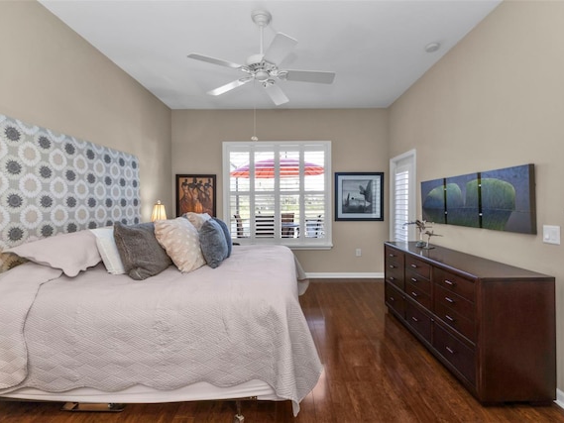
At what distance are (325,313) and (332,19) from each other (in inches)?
119

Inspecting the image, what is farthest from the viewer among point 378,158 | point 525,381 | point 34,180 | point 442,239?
point 378,158

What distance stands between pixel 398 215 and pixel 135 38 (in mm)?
4073

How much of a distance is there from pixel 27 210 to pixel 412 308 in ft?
11.0

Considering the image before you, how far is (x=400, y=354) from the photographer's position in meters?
2.38

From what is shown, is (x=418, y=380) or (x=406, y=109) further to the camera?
(x=406, y=109)

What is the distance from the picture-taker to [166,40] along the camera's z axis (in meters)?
2.68

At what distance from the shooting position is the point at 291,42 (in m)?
1.96

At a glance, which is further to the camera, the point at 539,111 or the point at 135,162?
the point at 135,162

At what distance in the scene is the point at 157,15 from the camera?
7.65 feet

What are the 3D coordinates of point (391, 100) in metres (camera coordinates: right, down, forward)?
(1.72, -1.75, 4.29)

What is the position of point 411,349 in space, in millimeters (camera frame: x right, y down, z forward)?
(1173, 1244, 2457)

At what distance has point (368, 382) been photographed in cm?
200

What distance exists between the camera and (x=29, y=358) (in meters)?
1.57

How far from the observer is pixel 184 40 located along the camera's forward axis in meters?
2.68

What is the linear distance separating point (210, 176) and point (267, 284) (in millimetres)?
3311

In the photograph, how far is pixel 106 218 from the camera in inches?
114

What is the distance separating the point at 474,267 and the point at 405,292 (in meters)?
0.91

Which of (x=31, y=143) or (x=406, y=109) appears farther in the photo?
(x=406, y=109)

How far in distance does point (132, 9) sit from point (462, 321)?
11.6ft

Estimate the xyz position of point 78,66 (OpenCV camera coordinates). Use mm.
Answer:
(-1918, -1366, 2576)

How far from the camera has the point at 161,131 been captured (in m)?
4.25

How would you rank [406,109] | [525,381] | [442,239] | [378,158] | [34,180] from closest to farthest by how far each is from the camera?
[525,381] < [34,180] < [442,239] < [406,109] < [378,158]
